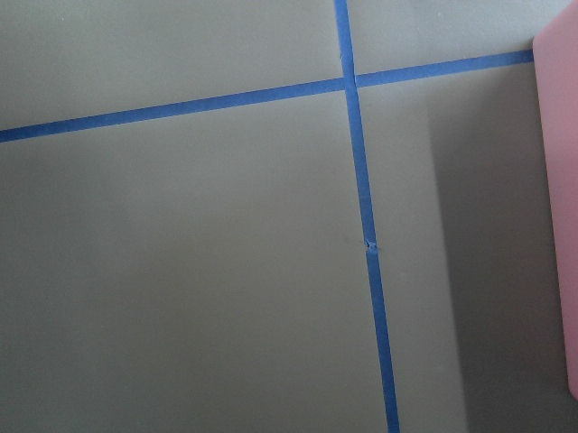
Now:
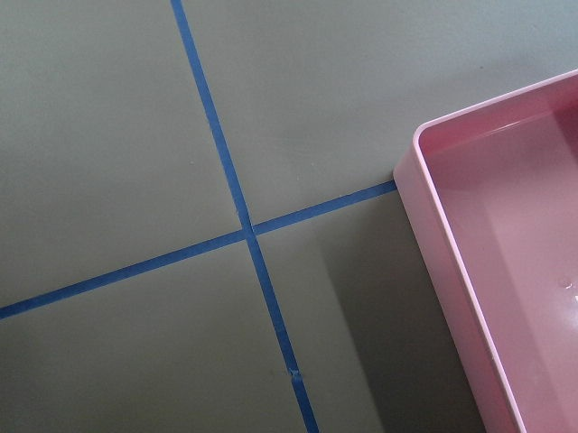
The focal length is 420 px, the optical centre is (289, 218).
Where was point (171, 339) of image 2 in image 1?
[244, 185]
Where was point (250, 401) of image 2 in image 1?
[318, 265]
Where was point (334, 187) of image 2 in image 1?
[459, 46]
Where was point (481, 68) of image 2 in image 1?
out of view
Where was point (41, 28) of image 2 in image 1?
out of view
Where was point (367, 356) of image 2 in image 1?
[453, 242]
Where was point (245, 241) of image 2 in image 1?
[343, 92]
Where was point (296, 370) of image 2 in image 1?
[373, 242]
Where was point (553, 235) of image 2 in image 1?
out of view
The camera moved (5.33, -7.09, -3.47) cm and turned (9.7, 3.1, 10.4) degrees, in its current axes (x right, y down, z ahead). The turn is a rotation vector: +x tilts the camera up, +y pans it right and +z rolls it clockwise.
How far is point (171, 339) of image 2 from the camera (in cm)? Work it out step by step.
Same point in image 1: (244, 185)
Lens distortion: small
Without the rotation = (244, 185) rotated by (-9.7, -3.1, -10.4) degrees = (222, 267)
Parallax in y = 267 - 339 = -72 px
Pixels from centre = 267 - 218 = 49 px
Depth = (focal length × move down - pixels from centre × move ahead) / parallax = (420 × (-7.09) - 49 × (-3.47)) / (-72) = (-2977.8 - (-170.03)) / (-72) = -2807.77 / (-72) = 39.0 cm
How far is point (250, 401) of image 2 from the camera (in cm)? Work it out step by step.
Same point in image 1: (318, 265)
Lens distortion: small
Without the rotation = (318, 265) rotated by (-9.7, -3.1, -10.4) degrees = (311, 334)
Parallax in y = 334 - 401 = -67 px
Pixels from centre = 334 - 218 = 116 px
Depth = (focal length × move down - pixels from centre × move ahead) / parallax = (420 × (-7.09) - 116 × (-3.47)) / (-67) = (-2977.8 - (-402.52)) / (-67) = -2575.28 / (-67) = 38.4 cm
